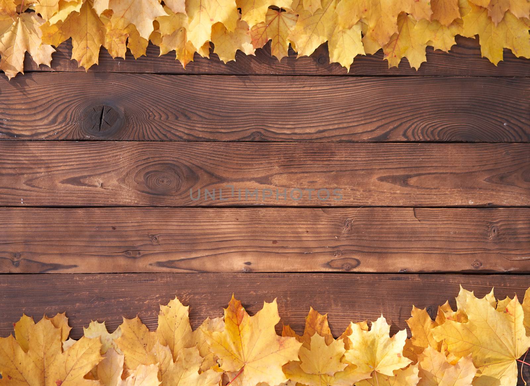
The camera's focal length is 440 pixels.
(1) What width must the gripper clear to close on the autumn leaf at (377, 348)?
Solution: 10.7 centimetres
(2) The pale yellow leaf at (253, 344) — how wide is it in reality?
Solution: 13.2 centimetres
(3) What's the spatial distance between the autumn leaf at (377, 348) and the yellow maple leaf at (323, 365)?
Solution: 9.0 centimetres
